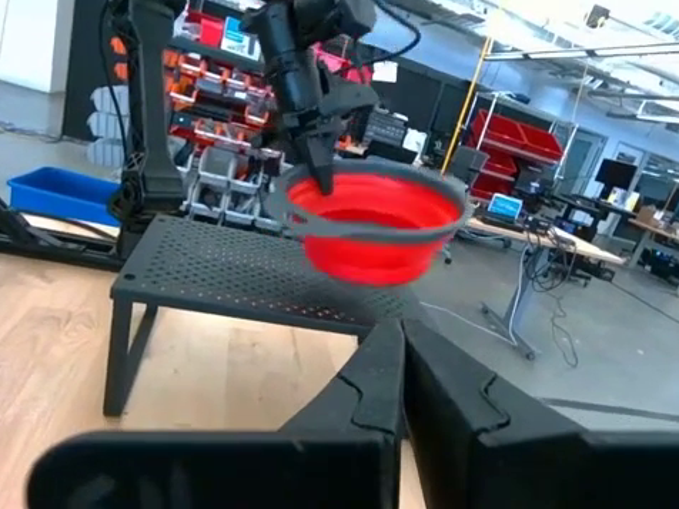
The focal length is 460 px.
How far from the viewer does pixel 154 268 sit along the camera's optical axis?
44.3 cm

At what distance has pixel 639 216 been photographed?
5498mm

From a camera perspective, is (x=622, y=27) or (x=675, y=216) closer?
(x=622, y=27)

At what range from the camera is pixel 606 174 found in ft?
17.45

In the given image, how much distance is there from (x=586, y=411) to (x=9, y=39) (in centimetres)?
587.5

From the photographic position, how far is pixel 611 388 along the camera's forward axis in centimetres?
291.1

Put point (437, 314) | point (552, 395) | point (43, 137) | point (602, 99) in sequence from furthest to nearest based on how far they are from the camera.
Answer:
point (602, 99), point (43, 137), point (437, 314), point (552, 395)

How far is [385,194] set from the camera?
1.834 ft

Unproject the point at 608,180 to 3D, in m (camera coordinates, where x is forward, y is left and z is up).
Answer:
(5.332, -3.194, 0.881)

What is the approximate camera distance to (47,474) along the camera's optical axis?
0.04 meters

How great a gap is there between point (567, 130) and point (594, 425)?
13.256ft

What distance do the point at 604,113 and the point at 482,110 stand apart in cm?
146.4

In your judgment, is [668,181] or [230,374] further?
[668,181]

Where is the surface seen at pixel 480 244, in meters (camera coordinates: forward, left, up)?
(5.450, -1.682, 0.119)

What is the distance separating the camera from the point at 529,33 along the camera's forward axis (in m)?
5.11

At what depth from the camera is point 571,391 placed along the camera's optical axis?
106.98 inches

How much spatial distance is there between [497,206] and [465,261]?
6.933 feet

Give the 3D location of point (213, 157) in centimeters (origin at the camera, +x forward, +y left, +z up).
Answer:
(240.2, 65.1, 50.2)

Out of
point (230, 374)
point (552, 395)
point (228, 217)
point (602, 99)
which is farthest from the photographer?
point (602, 99)

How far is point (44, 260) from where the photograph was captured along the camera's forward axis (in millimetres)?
682

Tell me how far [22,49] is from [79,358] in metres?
5.41

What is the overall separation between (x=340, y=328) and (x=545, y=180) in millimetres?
5544

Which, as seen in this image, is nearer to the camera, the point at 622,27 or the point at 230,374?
the point at 230,374
